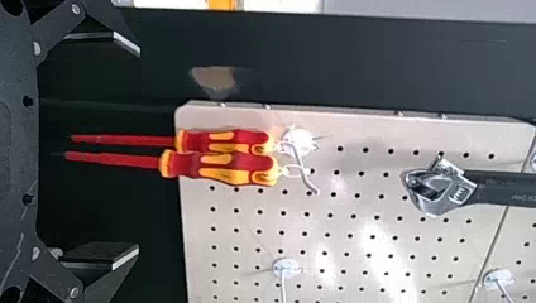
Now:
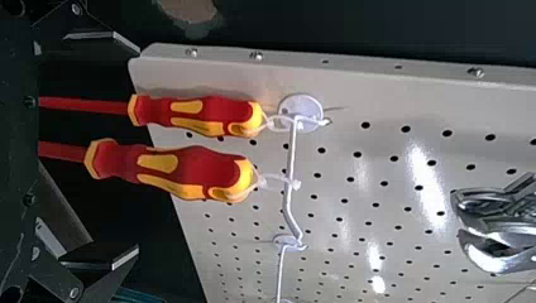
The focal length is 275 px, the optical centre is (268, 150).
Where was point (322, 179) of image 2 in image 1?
[313, 196]
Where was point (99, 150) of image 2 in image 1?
[172, 155]
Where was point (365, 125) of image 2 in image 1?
[340, 149]
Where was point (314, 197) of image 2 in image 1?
[307, 215]
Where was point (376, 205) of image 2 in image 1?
[353, 216]
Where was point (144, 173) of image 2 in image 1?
[206, 167]
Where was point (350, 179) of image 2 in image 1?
[333, 194]
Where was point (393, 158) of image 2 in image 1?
[361, 173]
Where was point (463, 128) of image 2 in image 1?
[399, 147]
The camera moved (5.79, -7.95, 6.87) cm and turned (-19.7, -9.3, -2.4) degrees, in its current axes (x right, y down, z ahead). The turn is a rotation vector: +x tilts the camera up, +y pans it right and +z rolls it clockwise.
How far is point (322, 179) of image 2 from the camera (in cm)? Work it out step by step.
Same point in image 1: (313, 196)
Lens distortion: small
Corrected for the turn = (313, 196) rotated by (19.7, 9.3, 2.4) degrees = (361, 103)
Parallax in y = 103 − 179 = -76 px
Pixels from centre = 103 − 150 = -47 px
Depth = (focal length × move down − pixels from centre × move ahead) / parallax = (275 × (-7.95) − (-47) × 6.87) / (-76) = (-2186.25 − (-322.89)) / (-76) = -1863.36 / (-76) = 24.5 cm
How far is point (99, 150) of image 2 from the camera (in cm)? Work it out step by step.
Same point in image 1: (172, 155)
Lens distortion: small
Corrected for the turn = (172, 155) rotated by (19.7, 9.3, 2.4) degrees = (218, 56)
Parallax in x = 218 − 99 = 119 px
Pixels from centre = 218 − 268 = -50 px
Depth = (focal length × move right − pixels from centre × move ahead) / parallax = (275 × 5.79 − (-50) × 6.87) / 119 = (1592.25 − (-343.5)) / 119 = 1935.75 / 119 = 16.3 cm
